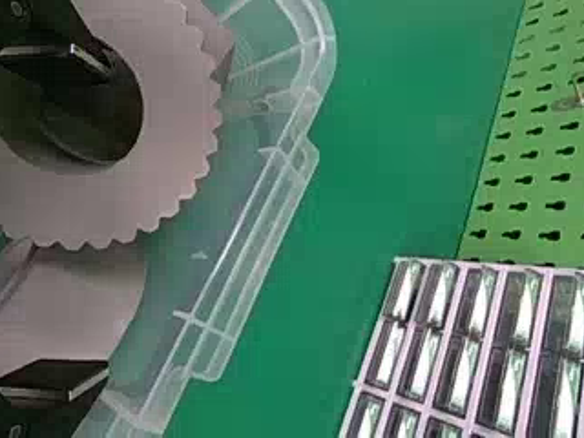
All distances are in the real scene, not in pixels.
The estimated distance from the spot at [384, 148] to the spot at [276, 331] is 0.26 m.
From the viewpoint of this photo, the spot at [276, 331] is 0.38 m away.
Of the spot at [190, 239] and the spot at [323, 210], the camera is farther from the spot at [323, 210].
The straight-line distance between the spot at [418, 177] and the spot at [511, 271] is 0.19 m.
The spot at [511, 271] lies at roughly 0.40 m from the camera.
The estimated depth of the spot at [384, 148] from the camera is 0.50 m.
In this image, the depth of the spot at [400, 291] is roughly 0.46 m.
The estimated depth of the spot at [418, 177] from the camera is 0.55 m.
